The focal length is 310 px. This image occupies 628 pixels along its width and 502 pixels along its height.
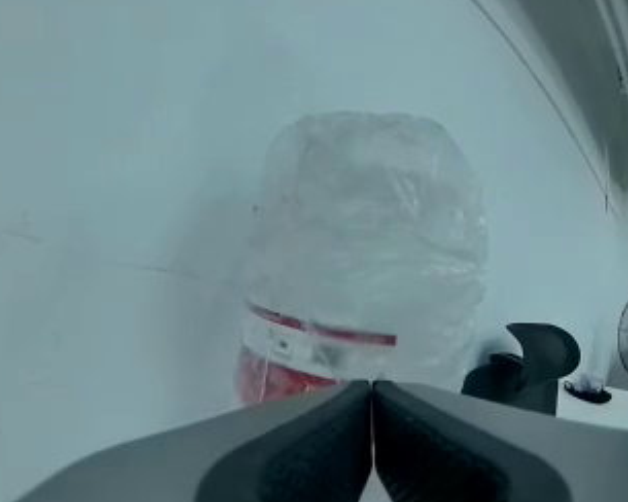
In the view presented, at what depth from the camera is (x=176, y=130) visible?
0.365 metres

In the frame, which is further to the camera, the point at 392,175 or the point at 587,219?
the point at 587,219

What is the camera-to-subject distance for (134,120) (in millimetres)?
340

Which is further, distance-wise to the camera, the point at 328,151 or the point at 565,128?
the point at 565,128

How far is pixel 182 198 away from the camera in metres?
0.372

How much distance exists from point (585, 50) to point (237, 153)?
2.555 m

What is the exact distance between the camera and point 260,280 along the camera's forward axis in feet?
0.860

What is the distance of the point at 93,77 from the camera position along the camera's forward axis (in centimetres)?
31.2

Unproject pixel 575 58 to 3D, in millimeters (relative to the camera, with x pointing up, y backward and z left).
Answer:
(1280, -1377, -1685)

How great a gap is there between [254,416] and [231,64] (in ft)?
1.465

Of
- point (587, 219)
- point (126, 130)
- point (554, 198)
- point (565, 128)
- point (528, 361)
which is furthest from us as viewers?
point (587, 219)

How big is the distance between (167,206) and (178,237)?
3.9cm

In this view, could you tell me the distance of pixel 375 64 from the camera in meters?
0.526

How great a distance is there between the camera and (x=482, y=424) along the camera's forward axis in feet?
0.232

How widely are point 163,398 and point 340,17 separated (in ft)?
2.173

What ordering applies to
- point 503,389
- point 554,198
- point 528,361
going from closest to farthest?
1. point 528,361
2. point 503,389
3. point 554,198

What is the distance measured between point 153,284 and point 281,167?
224mm

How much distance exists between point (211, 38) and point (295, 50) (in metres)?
0.134

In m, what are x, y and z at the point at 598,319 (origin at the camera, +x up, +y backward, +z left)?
(-0.564, -1.724, -2.093)

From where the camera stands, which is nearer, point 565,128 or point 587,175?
point 565,128

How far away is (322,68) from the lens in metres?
0.468

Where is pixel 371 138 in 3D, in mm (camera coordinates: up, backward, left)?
(86, -223, -42)

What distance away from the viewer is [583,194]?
138.7 cm
